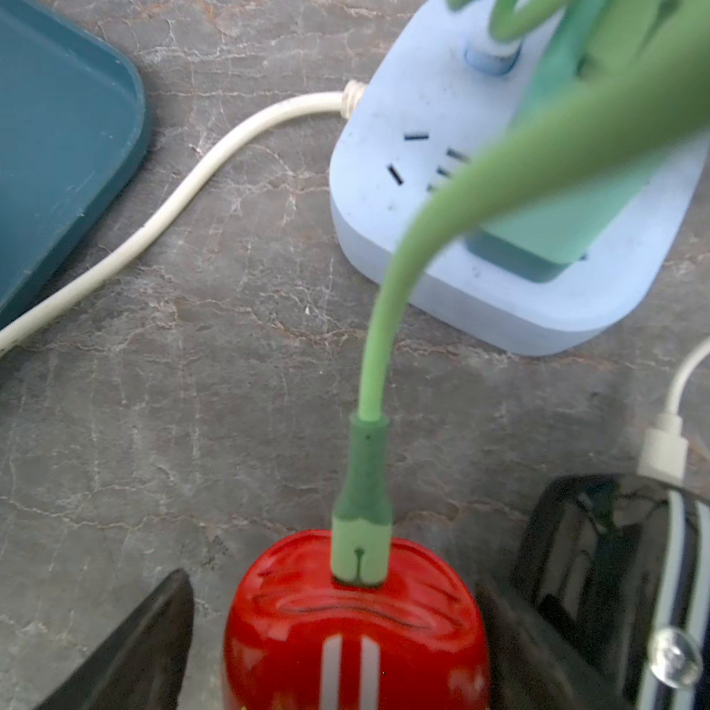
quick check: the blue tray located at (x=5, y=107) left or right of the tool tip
left
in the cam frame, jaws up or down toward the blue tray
up
